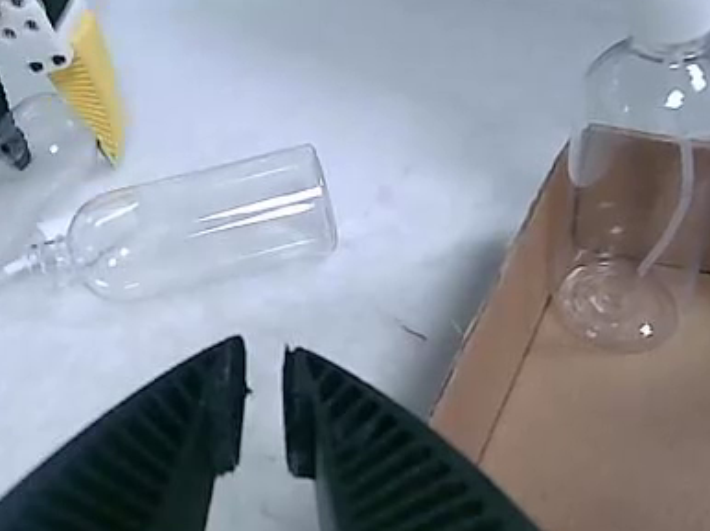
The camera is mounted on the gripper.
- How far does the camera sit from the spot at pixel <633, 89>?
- 21.4 centimeters
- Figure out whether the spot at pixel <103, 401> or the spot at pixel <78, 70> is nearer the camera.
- the spot at pixel <103, 401>
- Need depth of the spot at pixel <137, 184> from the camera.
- 35.8 centimeters
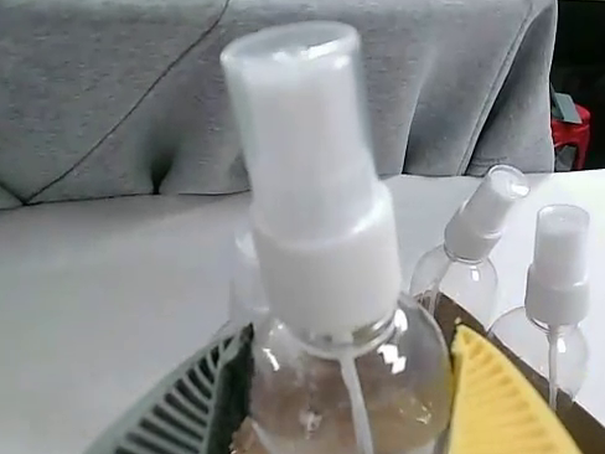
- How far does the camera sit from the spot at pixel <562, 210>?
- 19.3 centimeters
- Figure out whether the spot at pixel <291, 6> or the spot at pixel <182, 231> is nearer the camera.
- the spot at pixel <291, 6>
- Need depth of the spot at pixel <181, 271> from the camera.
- 34.8 centimeters
